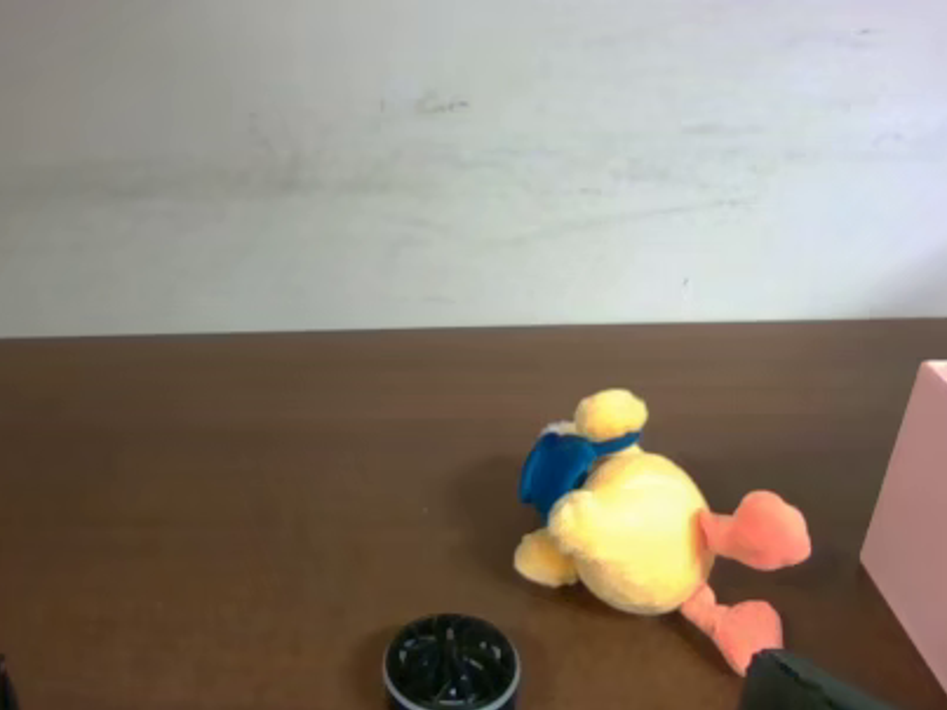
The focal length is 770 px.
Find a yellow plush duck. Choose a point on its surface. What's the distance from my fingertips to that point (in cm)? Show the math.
Where the fingertips would meet: at (376, 695), depth: about 9.5 cm
Yellow plush duck: at (633, 537), depth: about 30.5 cm
Ahead = object depth - fingertip depth = 30.5 - 9.5 = 21.0 cm
Right of the fingertips: about 10.1 cm
Down from the fingertips: about 1.1 cm
Total distance = sqrt(ahead^2 + right^2 + down^2) = sqrt(21.0^2 + 10.1^2 + 1.1^2) = 23.3 cm
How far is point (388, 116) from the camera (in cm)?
54.7
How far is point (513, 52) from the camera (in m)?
0.52
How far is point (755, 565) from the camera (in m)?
0.29
